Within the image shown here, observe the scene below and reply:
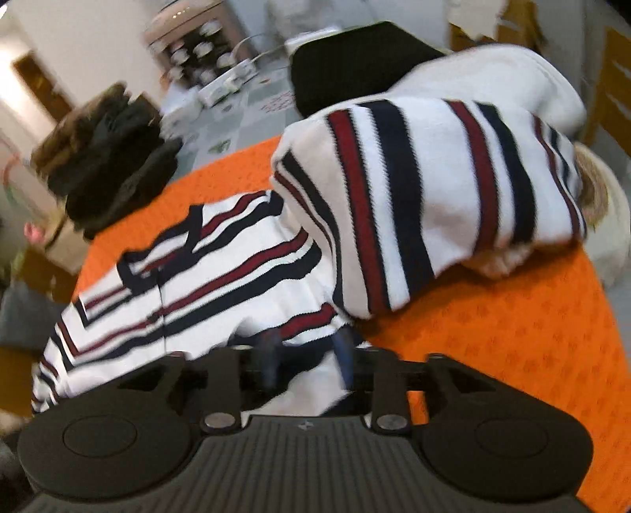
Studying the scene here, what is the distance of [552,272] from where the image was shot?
19.1 centimetres

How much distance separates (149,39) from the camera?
59.9 centimetres

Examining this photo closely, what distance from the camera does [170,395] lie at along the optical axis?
63 mm

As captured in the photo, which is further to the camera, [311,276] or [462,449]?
[311,276]

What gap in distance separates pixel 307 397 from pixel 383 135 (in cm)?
18.8

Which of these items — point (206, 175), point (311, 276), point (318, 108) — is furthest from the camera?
point (206, 175)

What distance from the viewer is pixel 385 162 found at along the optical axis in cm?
15.1

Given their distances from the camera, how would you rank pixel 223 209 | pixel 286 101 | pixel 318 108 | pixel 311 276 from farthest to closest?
1. pixel 286 101
2. pixel 318 108
3. pixel 223 209
4. pixel 311 276

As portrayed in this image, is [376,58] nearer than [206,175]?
Yes

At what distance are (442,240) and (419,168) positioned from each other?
0.151 ft

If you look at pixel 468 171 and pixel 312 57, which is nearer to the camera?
pixel 468 171

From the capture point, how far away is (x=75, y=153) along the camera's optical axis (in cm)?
38.7

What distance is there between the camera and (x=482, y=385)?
0.07 metres

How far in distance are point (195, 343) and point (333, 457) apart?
10.63 inches

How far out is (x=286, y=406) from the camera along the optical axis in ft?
0.68

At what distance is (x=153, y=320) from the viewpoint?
0.32m

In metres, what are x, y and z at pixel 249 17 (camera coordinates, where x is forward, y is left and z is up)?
(0.748, 0.202, 0.872)

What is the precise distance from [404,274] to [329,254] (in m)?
0.11

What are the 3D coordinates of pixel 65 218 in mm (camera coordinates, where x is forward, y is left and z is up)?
(2241, 2476, 475)

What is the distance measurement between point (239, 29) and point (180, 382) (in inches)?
38.74

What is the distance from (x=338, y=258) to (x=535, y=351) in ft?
0.57

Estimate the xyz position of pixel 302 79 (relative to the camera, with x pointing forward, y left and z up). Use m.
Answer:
(0.441, 0.008, 0.325)

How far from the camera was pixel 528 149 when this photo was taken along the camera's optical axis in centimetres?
15.0
